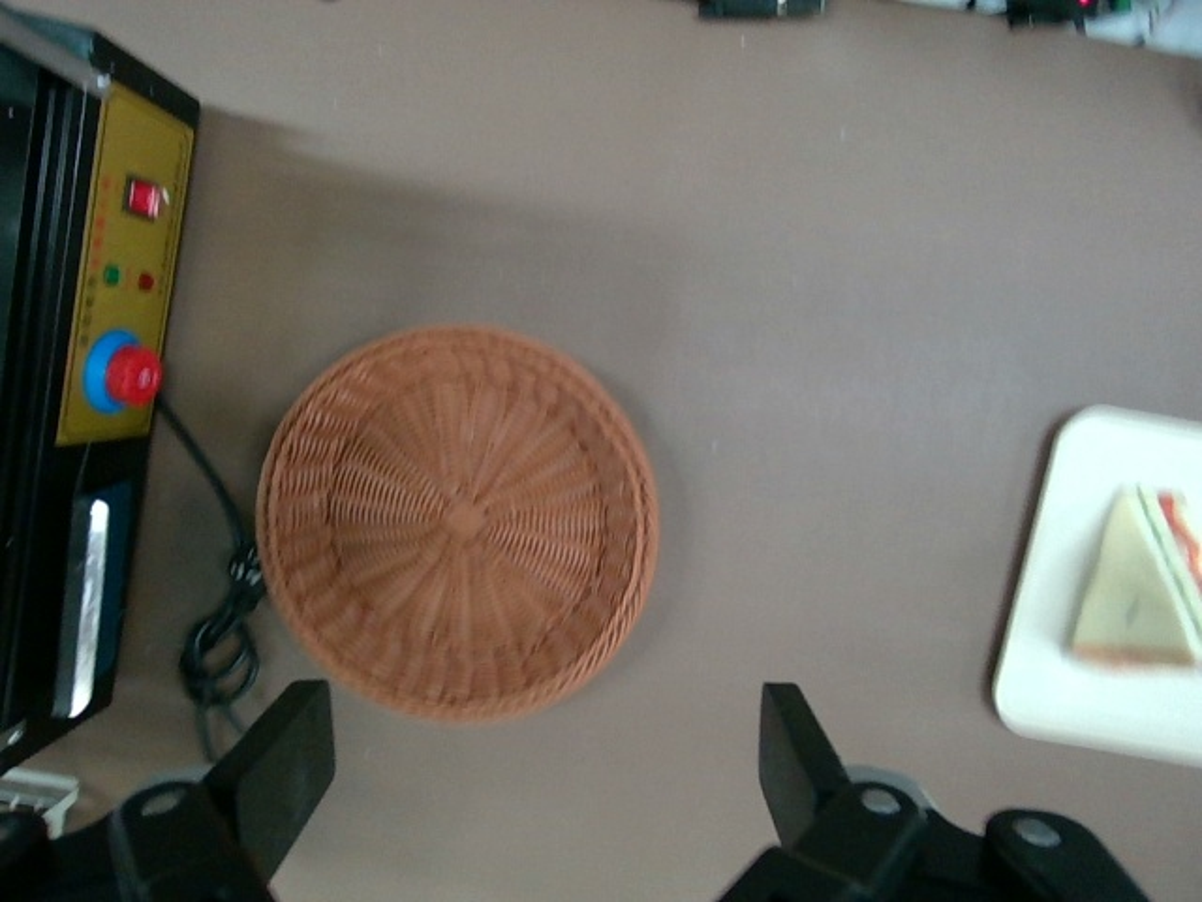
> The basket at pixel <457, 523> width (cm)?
29.6 cm
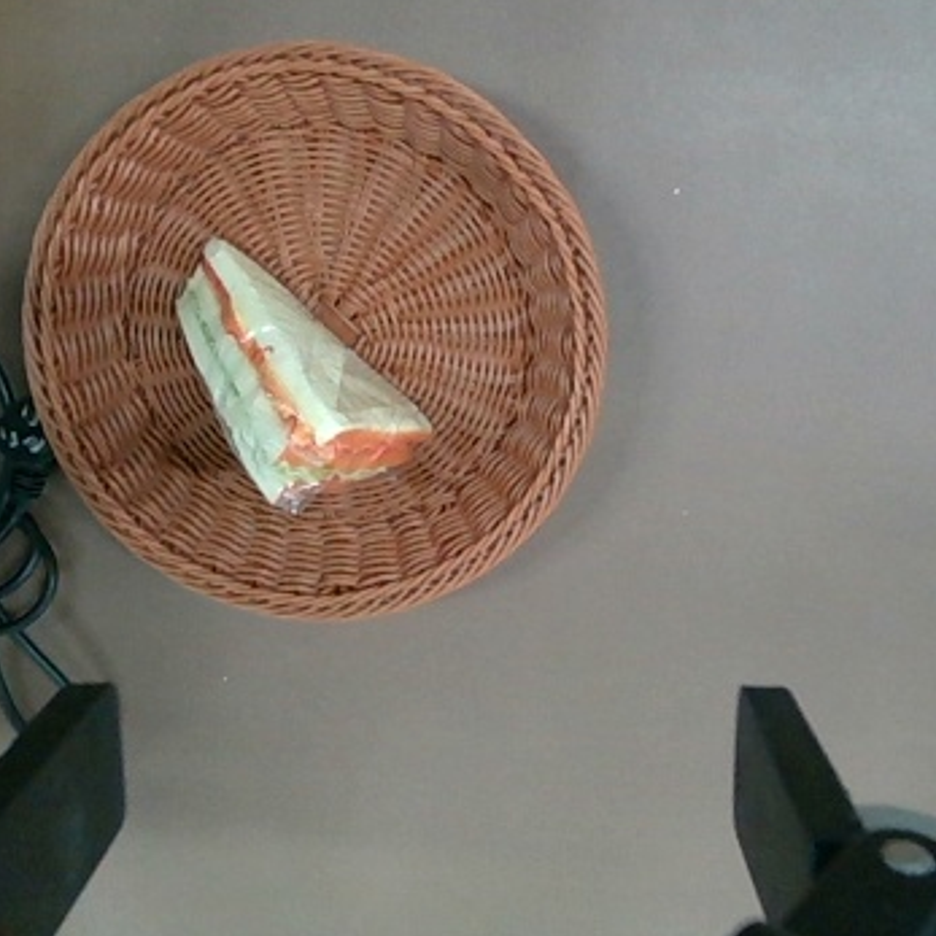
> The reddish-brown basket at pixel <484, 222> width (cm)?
29.1 cm
